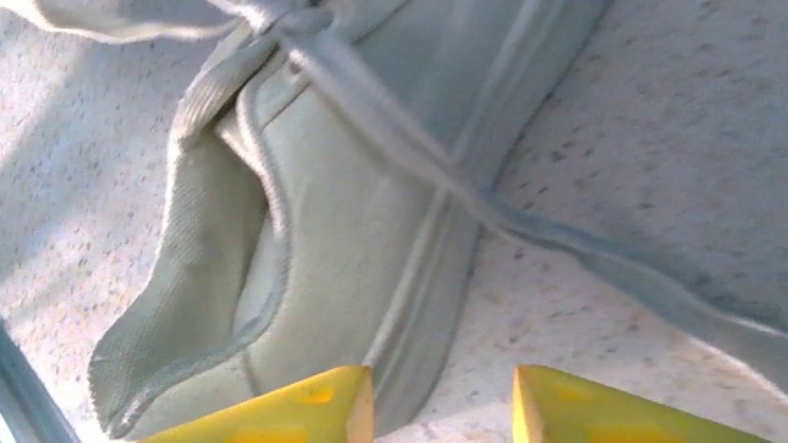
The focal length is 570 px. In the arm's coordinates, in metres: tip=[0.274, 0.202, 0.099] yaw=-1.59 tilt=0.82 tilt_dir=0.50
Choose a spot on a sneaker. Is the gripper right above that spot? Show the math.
Sneaker: pixel (360, 224)
Spot straight below the gripper: (582, 356)
Error right in the image ≈ -0.039 m
Error up in the image ≈ 0.035 m
Image right, in the arm's axes = (cos(yaw), sin(yaw)) = (cos(-1.59), sin(-1.59)) = (-0.019, -1.000)
Image up, in the arm's axes = (-sin(yaw), cos(yaw)) = (1.000, -0.019)
Move = error right × image right + error up × image up = -0.039 × (-0.019, -1.000) + 0.035 × (1.000, -0.019) = (0.036, 0.038) m
Goal = tip + move = (0.274, 0.202) + (0.036, 0.038) = (0.310, 0.240) m
Distance to move = √(0.036² + 0.038²) = 0.052 m
Lined up (within 0.02 m)? 0.052 ≥ 0.02, so no
